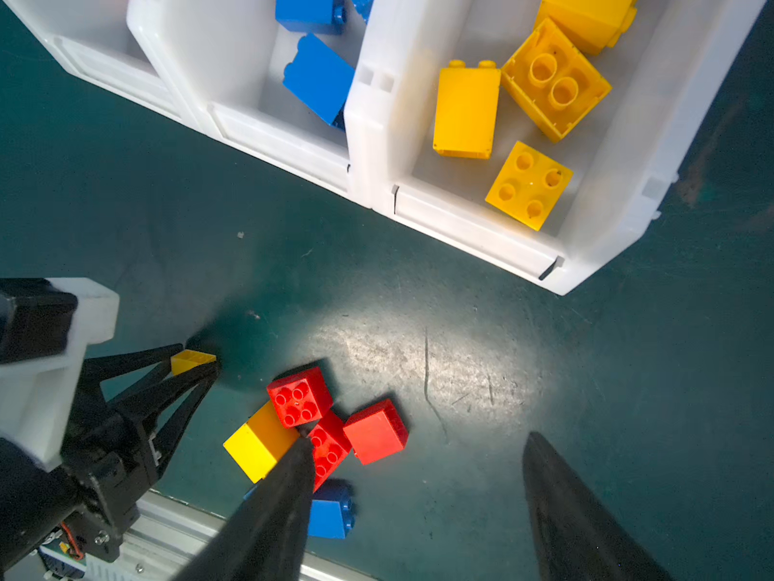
If the photo is cropped starting at the upper edge, would the red neighbour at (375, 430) be removed before the blue lego at (317, 75)?
No.
When handing tools across in bottom-to-top image order, which of the red neighbour or the blue lego at (317, 75) passes over first?
The red neighbour.
